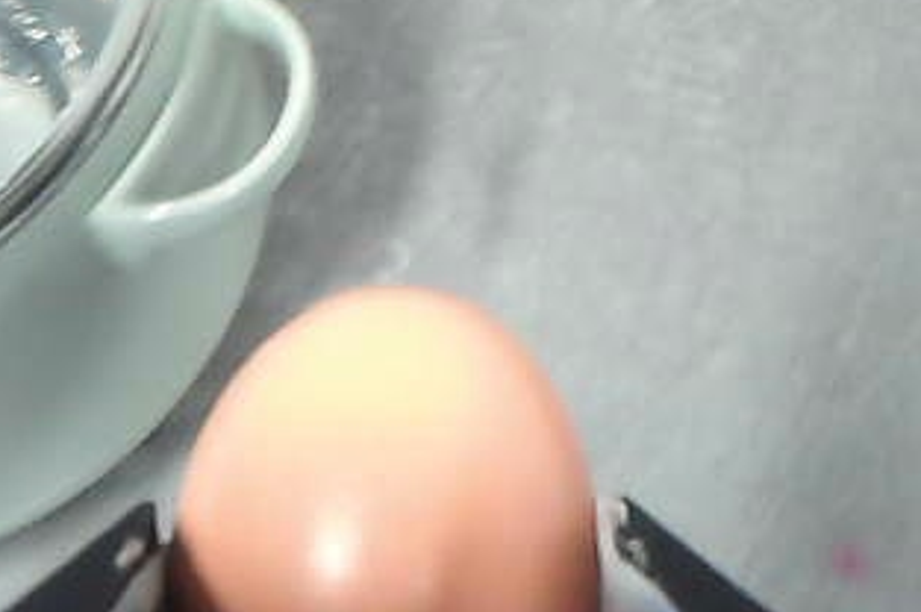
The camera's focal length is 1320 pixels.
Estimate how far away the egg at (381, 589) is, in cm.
11.9
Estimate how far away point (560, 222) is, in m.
0.426
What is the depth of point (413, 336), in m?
0.122
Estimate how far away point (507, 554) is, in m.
0.111
